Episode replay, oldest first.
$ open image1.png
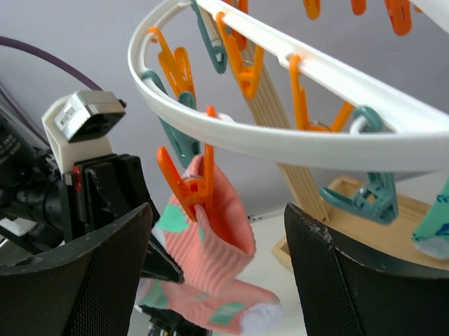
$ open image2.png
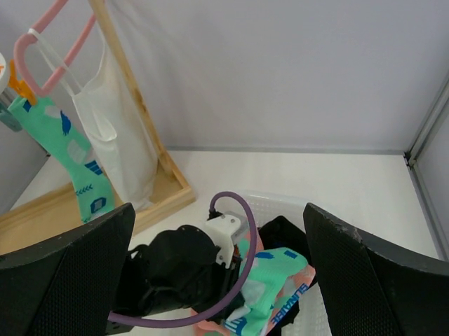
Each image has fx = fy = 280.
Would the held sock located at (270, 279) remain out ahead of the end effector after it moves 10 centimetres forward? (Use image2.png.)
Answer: No
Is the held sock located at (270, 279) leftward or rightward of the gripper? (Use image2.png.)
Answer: Right
